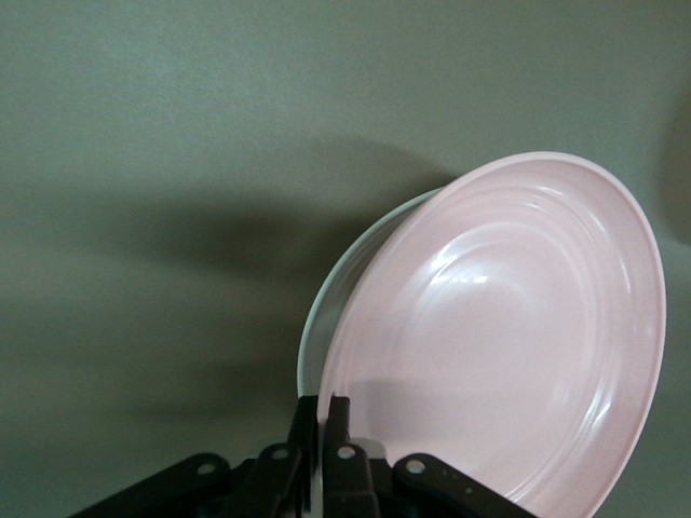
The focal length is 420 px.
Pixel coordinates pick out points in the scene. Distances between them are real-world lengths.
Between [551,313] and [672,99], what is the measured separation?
0.176 metres

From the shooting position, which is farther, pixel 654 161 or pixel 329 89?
pixel 654 161

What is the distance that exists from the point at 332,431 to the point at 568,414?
140mm

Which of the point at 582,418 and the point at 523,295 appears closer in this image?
the point at 523,295

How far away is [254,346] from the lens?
0.227m

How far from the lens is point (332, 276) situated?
198 millimetres

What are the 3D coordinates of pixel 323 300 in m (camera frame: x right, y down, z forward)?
(-0.012, 0.017, 0.196)

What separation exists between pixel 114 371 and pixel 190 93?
142 mm

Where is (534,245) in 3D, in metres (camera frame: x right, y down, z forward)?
(0.081, -0.008, 0.181)

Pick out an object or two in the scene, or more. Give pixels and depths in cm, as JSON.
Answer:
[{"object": "pink plate", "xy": [506, 334], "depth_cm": 18.8}, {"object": "beige plate", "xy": [322, 315], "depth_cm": 19.5}]

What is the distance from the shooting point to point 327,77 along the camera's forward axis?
0.203 metres

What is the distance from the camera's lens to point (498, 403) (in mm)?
194

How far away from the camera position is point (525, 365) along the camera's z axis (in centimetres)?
19.6

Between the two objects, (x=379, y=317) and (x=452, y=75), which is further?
(x=452, y=75)

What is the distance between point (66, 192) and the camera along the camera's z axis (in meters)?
0.186

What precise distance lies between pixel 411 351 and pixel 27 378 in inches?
7.26

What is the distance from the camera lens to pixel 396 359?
0.167 m

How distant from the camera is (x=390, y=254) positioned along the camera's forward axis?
0.486 feet
